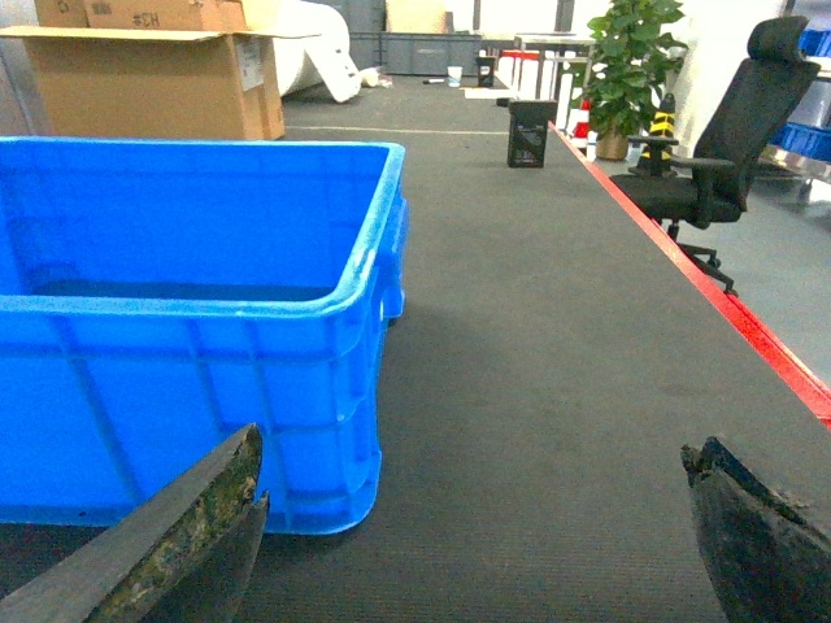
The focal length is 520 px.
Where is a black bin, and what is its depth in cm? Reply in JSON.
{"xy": [527, 134], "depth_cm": 108.3}
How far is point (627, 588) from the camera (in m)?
0.30
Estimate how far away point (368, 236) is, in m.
0.31
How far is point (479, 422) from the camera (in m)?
0.42
